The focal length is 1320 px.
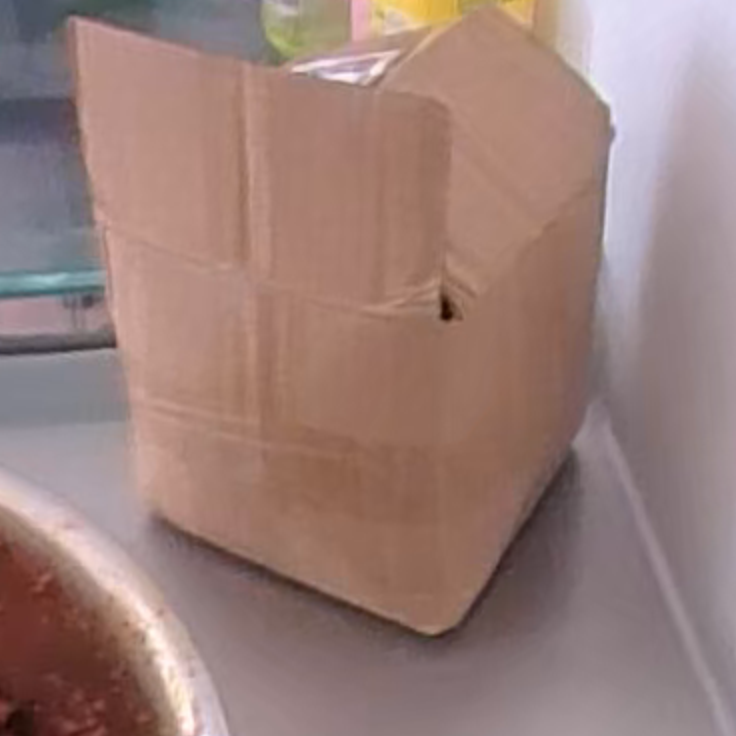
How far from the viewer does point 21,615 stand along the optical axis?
477 mm

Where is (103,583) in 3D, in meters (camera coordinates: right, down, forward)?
(-0.084, 0.068, 0.420)

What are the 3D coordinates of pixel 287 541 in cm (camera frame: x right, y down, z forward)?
(-3.7, 8.0, 61.4)

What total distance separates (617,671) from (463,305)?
0.809 feet

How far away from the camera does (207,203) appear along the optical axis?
520 mm

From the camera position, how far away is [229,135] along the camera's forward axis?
1.622ft

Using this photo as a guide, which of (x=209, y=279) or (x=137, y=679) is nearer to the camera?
(x=137, y=679)

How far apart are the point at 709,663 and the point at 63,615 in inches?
12.53

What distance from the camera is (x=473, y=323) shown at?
1.689ft

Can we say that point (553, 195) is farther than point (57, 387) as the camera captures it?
No

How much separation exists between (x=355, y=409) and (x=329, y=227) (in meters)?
0.09

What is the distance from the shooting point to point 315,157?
0.47 m

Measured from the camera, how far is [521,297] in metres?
0.54

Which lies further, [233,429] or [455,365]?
[233,429]

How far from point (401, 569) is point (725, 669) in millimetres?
154

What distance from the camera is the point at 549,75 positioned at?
1.940 ft

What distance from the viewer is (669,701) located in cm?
65.2

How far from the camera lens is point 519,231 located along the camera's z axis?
545 millimetres

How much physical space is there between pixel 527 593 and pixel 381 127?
0.32 m

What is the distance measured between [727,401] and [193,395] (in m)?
0.24

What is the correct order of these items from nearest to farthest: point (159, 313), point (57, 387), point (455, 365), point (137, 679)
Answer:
point (137, 679) → point (455, 365) → point (159, 313) → point (57, 387)

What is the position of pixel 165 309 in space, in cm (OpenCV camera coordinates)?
(-8.8, -2.6, 56.8)

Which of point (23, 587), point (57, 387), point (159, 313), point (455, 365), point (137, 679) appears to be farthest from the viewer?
point (57, 387)
